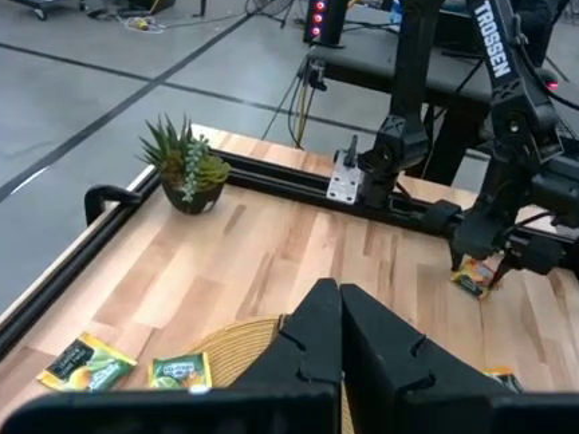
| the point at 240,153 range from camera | 85.4 centimetres |
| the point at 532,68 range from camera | 51.4 centimetres |
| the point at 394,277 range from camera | 64.9 centimetres |
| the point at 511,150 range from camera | 52.2 centimetres |
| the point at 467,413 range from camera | 4.1 centimetres |
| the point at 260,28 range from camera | 443.8 centimetres |
